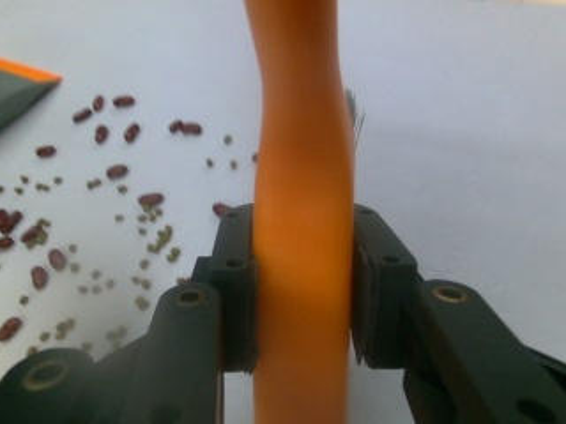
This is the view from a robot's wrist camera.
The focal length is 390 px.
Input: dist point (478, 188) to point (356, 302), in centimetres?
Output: 15.9
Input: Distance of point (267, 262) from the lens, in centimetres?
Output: 8.2
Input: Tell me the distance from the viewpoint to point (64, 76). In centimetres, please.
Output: 32.9
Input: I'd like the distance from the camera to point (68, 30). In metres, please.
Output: 0.369
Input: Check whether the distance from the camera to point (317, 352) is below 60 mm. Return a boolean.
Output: false
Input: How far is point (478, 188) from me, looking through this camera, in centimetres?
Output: 21.2
